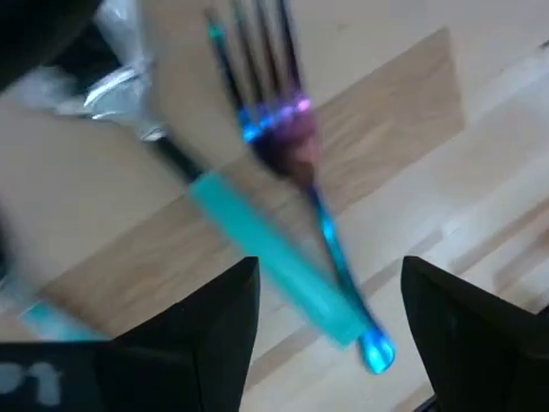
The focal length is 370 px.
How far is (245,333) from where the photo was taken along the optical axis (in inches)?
3.40

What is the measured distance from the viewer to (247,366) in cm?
9.0

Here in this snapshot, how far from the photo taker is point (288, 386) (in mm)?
197

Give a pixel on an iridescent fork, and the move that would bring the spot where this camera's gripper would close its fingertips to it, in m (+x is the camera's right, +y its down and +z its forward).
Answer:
[299, 172], offset (-0.008, -0.033, 0.033)

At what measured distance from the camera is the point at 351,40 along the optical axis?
0.13 m

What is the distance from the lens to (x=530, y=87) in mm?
165

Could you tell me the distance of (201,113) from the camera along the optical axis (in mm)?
121

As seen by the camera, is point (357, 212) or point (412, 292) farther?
point (357, 212)

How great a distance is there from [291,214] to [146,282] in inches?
2.36

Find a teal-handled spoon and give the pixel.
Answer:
[265, 258]

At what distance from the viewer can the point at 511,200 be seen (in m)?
0.20

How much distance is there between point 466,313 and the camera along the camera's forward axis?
7.0 centimetres

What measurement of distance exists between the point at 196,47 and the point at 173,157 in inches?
1.36

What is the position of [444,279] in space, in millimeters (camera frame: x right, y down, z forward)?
(40, 18, 85)

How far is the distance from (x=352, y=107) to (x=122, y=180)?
3.34 inches

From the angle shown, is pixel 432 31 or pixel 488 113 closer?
pixel 432 31

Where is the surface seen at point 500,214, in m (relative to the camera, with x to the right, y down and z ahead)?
(0.126, 0.005, 0.197)

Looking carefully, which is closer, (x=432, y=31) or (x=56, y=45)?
(x=56, y=45)

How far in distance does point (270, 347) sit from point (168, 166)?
0.338ft
